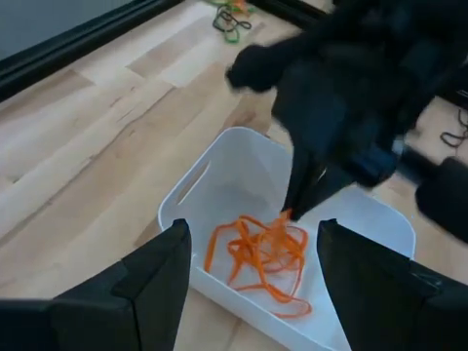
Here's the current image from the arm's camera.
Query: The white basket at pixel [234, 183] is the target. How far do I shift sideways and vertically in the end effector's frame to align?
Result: left by 0.3 cm; down by 7.2 cm
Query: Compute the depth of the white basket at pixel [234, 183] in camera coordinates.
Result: 35.7 cm
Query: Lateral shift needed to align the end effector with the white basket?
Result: left by 0.3 cm
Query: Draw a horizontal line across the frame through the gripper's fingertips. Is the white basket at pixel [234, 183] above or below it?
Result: above
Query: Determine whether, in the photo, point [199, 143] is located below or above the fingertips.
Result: above
